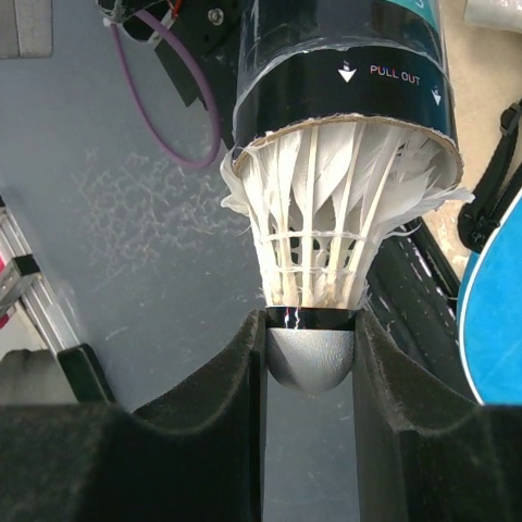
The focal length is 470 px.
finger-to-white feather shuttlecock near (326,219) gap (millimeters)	37
